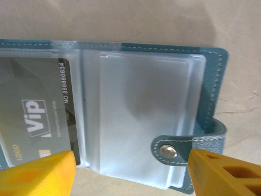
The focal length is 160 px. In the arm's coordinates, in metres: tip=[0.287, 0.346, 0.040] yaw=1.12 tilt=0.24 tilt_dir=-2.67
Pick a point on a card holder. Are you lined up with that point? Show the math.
Card holder: at (142, 114)
Going straight down, the gripper lands at: (136, 140)
Offset right in the picture ≈ 0.004 m
Offset up in the picture ≈ 0.020 m
Picture right, in the arm's axes = (cos(yaw), sin(yaw)) = (cos(1.12), sin(1.12)) = (0.436, 0.900)
Picture up, in the arm's axes = (-sin(yaw), cos(yaw)) = (-0.900, 0.436)
Move = offset right × picture right + offset up × picture up = 0.004 × (0.436, 0.900) + 0.020 × (-0.900, 0.436) = (-0.016, 0.012) m
Goal = tip + move = (0.287, 0.346) + (-0.016, 0.012) = (0.271, 0.358) m
Distance to move = √((-0.016)² + 0.012²) = 0.02000 m
Lined up (within 0.02 m)? 0.02000 ≥ 0.02, so no
